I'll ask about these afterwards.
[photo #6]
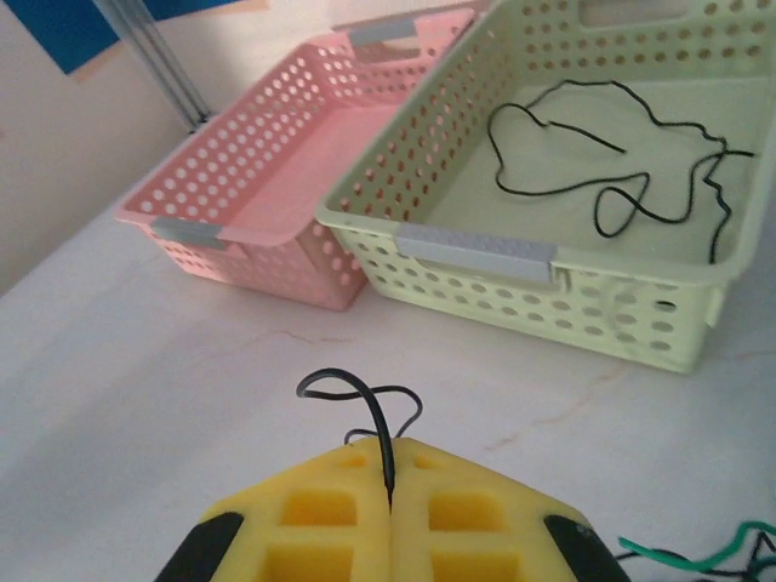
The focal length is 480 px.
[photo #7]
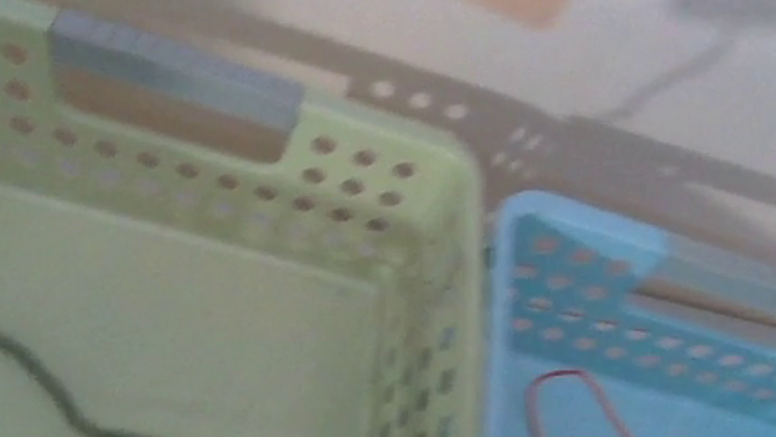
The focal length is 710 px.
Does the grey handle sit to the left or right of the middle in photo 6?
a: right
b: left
a

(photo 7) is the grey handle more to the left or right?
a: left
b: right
a

